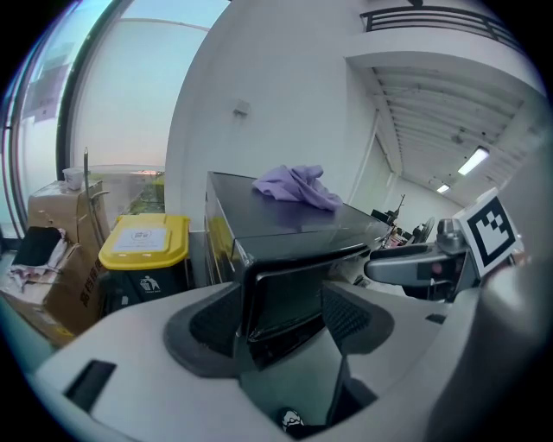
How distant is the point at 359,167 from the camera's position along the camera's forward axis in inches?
71.86

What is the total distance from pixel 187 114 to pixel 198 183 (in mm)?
396

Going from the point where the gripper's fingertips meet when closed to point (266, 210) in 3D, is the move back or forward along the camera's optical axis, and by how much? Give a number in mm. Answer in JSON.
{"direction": "forward", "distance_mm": 51}

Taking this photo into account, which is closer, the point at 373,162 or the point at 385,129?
the point at 385,129

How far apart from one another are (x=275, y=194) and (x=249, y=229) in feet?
0.593

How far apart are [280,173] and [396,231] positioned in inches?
241.96

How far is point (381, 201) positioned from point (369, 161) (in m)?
3.022

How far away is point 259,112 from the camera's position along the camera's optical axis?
0.700 metres

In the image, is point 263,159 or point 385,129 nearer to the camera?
point 263,159

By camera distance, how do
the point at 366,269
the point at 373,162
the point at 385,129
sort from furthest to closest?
the point at 373,162 → the point at 385,129 → the point at 366,269

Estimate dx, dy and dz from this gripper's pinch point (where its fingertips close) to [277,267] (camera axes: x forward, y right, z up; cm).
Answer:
(-1.2, -0.9, 1.6)

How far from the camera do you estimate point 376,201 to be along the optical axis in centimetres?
384.2

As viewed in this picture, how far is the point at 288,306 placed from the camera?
11.2 centimetres

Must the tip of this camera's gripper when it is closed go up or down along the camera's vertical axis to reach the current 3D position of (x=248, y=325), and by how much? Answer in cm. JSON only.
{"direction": "down", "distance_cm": 5.1}

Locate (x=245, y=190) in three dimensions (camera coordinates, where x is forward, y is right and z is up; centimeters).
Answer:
(22.4, -5.8, 5.3)

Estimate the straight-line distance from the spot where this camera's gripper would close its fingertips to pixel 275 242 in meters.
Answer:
0.036

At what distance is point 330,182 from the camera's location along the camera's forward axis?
1.490m

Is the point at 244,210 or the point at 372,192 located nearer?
the point at 244,210

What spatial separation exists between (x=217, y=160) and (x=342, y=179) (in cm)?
157.7

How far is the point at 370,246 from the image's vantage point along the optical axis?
15.6cm

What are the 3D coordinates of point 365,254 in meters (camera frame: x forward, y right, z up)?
(0.151, 0.114, -0.046)

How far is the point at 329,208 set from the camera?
32.8 cm

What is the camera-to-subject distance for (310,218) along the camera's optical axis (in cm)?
17.2

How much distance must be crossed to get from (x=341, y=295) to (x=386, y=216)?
3396 millimetres

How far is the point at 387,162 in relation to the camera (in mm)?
3177

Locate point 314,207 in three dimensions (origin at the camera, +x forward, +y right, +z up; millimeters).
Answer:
(318, 91, 31)

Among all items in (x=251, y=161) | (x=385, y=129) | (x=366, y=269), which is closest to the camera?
(x=366, y=269)
